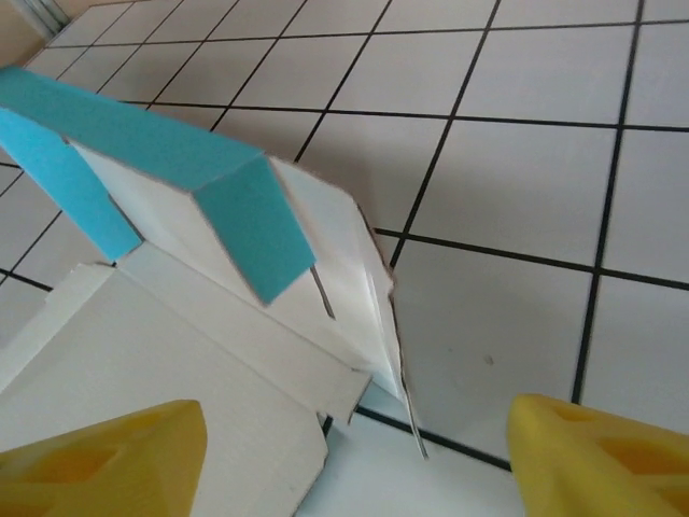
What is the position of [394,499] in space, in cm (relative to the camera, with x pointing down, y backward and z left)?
(9.9, -17.7, -2.1)

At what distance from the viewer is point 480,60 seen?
0.311 meters

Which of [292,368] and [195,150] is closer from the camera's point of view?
[195,150]

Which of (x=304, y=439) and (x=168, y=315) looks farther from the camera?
(x=168, y=315)

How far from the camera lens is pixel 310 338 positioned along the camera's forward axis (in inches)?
8.95

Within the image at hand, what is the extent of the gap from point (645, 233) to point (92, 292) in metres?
0.340

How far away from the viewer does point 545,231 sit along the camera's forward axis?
223 mm

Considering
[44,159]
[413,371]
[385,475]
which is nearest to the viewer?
[385,475]

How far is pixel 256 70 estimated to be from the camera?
15.50 inches

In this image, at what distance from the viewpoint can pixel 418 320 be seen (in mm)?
217

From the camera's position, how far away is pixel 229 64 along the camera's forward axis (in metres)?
0.414

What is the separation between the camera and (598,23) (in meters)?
0.297

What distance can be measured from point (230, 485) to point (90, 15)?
686 millimetres

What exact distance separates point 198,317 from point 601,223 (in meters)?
0.231

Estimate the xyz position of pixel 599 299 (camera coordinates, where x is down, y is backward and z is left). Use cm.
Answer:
(1.7, -19.7, -11.9)

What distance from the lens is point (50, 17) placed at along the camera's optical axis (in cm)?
65.9

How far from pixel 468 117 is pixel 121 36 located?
1.583ft

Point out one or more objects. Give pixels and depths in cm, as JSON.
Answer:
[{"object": "box", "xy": [216, 324], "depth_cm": 25.1}]
